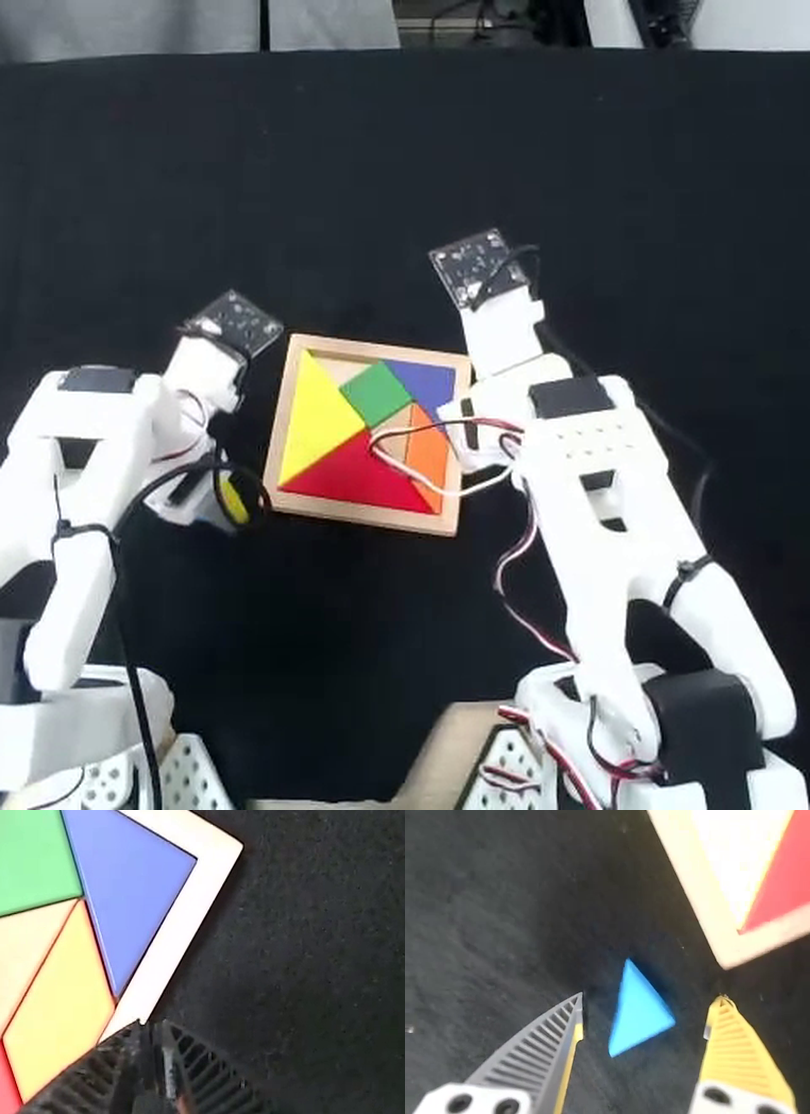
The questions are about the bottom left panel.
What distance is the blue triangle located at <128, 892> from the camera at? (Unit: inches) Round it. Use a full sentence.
The blue triangle located at <128, 892> has a depth from the camera of 6 in.
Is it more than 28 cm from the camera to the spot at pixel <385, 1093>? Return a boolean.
false
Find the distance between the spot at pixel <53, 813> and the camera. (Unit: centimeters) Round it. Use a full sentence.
The spot at pixel <53, 813> has a depth from the camera of 15 cm.
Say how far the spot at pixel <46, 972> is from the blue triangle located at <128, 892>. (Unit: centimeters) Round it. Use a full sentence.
The Euclidean distance from the spot at pixel <46, 972> to the blue triangle located at <128, 892> measures 4 cm.
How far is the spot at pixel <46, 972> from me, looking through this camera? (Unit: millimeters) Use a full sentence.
Measured from the camera, the spot at pixel <46, 972> is 153 mm away.
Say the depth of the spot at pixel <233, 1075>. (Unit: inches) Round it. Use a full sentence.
From the lens, the spot at pixel <233, 1075> is about 4 in away.
